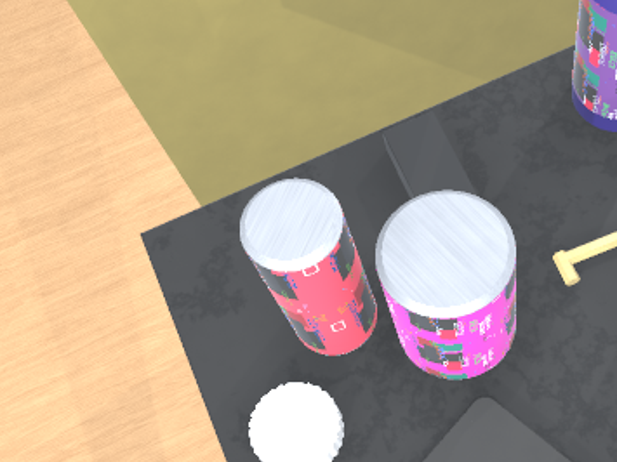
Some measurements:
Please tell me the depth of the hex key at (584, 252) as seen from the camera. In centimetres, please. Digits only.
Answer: 57.1
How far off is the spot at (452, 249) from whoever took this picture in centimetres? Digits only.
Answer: 47.9
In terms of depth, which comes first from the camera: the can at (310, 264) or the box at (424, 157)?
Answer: can
